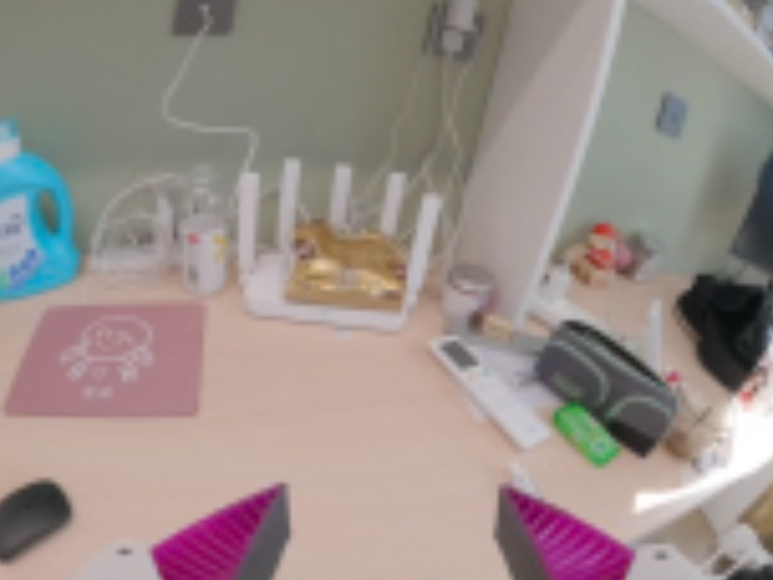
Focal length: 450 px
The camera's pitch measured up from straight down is 59°.
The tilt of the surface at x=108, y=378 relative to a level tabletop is 0°.
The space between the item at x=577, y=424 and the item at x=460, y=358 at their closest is 3.0 centimetres.
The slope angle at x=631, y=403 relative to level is 83°.
